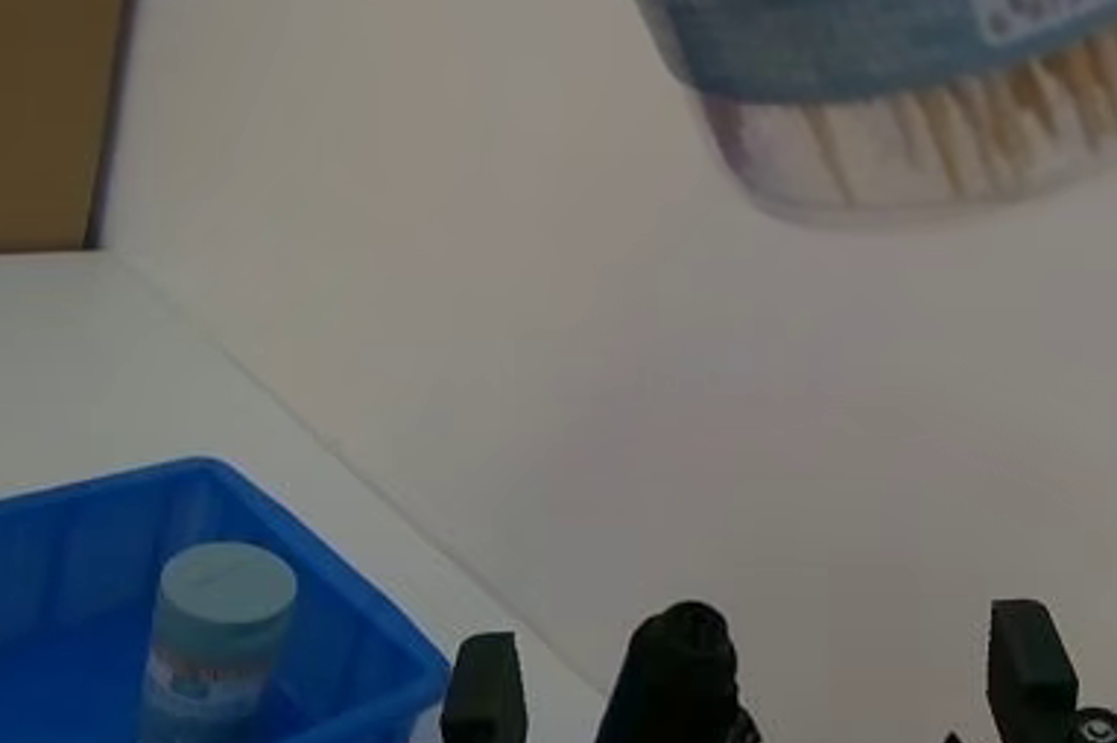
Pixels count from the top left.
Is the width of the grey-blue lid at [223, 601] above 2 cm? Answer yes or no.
yes
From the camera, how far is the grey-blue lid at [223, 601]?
43 cm
